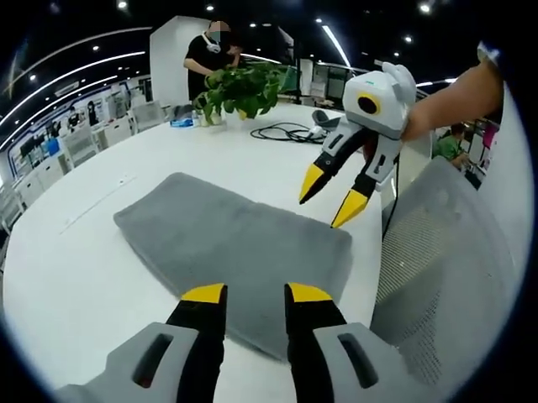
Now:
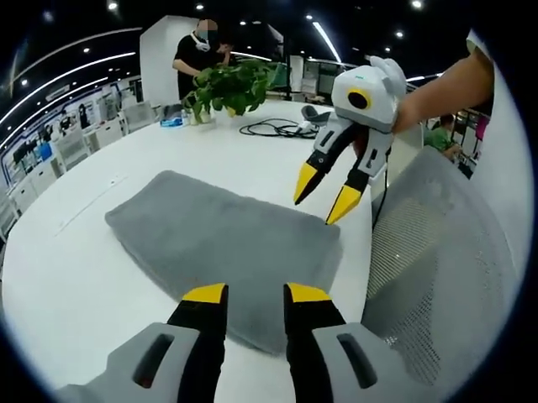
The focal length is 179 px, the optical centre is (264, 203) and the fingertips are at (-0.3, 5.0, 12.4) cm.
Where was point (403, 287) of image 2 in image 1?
[410, 295]
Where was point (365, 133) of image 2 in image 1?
[374, 139]
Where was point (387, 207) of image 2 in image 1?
[396, 217]
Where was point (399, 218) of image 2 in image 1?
[407, 227]
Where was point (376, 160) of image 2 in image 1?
[384, 166]
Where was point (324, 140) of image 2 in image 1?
[332, 143]
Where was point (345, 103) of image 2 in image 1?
[355, 108]
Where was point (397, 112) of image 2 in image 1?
[407, 119]
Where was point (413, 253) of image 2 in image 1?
[420, 263]
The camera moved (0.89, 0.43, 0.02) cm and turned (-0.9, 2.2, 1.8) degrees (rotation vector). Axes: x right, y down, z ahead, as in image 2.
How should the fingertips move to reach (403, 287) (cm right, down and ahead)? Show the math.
In image 1: (410, 295)
Lens distortion: too large to triangulate
Depth ≈ 14.2 cm
Right of the camera ≈ 16.2 cm
Down from the camera ≈ 9.8 cm
From the fingertips = (right, down, depth) - fingertips = (16.2, 9.8, 14.2) - (-0.3, 5.0, 12.4) = (16.5, 4.8, 1.8) cm
Is that point where the fingertips would close? no
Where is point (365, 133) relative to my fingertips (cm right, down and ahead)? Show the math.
In image 1: (374, 139)
Lens distortion: too large to triangulate
Depth ≈ 20.4 cm
Right of the camera ≈ 13.9 cm
Down from the camera ≈ -9.7 cm
From the fingertips = (right, down, depth) - fingertips = (13.9, -9.7, 20.4) - (-0.3, 5.0, 12.4) = (14.2, -14.7, 8.0) cm
Is that point where the fingertips would close? no
